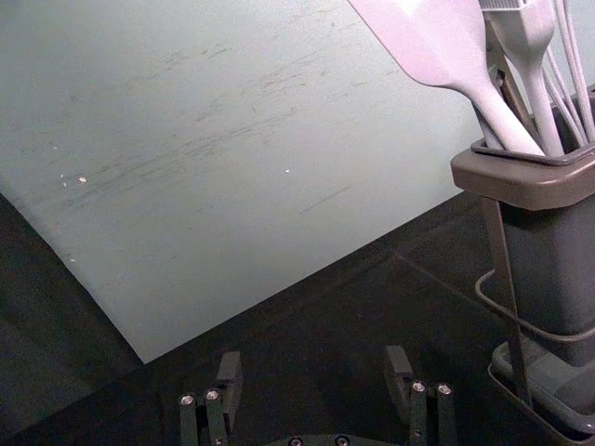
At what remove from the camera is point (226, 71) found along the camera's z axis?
631 mm

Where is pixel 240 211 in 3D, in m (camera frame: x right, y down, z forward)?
(-0.113, -0.012, 0.710)

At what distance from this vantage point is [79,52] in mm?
558

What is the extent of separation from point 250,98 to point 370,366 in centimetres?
50.4

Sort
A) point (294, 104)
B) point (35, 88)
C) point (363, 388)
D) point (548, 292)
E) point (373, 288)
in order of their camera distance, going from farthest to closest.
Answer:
point (294, 104) → point (35, 88) → point (373, 288) → point (363, 388) → point (548, 292)

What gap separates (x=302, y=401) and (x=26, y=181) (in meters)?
0.564

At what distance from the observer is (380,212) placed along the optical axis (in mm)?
813

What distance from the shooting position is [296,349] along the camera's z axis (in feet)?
1.202

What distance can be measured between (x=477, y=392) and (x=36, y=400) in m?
0.649

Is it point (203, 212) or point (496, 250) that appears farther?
point (203, 212)

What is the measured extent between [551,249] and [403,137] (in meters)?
0.636

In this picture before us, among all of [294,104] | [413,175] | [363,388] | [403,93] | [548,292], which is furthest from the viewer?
[413,175]

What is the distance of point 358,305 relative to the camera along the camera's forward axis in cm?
38.7

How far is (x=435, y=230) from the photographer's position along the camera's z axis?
432 millimetres

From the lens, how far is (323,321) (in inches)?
15.19

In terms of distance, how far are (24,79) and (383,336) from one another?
24.50 inches

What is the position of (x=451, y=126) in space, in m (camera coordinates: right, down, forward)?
(0.338, -0.201, 0.810)

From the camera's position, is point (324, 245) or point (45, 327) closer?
point (45, 327)

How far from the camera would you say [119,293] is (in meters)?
0.682

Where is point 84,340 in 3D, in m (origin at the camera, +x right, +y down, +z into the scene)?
(-0.371, 0.212, 0.626)

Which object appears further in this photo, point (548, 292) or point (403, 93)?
point (403, 93)

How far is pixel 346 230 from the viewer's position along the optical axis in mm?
798
